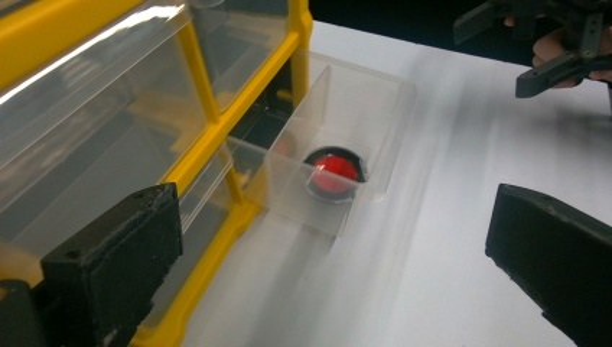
Prompt: In this image, is the spot at pixel (416,258) over 10 cm away from the camera? Return a boolean.
Response: true

Prompt: Can you tell how far the spot at pixel (36,31) is from the camera? In cm, please.
Response: 9.6

Prompt: What's the length of the vector from the spot at pixel (416,258) to the spot at pixel (175,172)? In cm, please.
Response: 20.9

